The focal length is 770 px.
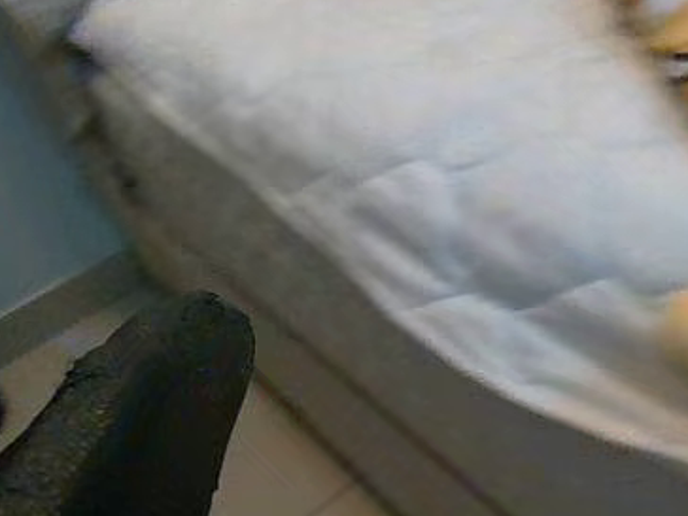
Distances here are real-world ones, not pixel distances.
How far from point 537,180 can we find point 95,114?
88.0 centimetres

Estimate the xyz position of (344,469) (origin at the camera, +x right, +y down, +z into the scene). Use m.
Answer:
(0.003, 0.287, 1.035)

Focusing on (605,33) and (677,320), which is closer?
(677,320)

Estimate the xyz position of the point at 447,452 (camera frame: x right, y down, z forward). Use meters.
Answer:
(0.093, 0.174, 0.672)

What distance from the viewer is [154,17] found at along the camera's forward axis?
0.950 meters

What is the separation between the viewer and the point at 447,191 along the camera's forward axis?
0.521m

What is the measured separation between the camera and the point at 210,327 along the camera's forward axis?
93mm

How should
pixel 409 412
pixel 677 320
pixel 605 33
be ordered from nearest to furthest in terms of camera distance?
pixel 677 320
pixel 605 33
pixel 409 412

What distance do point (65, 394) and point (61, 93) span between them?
1.167 m

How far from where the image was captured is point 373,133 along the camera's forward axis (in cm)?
59.4

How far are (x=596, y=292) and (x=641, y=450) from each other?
3.48 inches

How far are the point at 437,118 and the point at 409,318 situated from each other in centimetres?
15.0

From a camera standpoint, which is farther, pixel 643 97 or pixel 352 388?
pixel 352 388

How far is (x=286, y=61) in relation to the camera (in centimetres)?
73.3

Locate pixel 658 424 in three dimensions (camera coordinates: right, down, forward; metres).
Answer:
(0.159, 0.084, 0.370)

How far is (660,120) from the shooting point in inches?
17.72

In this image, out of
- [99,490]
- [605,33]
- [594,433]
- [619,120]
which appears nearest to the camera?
[99,490]

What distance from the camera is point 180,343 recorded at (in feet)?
0.278

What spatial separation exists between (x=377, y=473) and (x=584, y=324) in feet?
1.834

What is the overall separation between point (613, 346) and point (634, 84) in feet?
0.629

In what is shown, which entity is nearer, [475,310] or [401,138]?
[475,310]

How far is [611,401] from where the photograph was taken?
15.56 inches

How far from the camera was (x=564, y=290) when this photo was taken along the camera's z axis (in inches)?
16.94
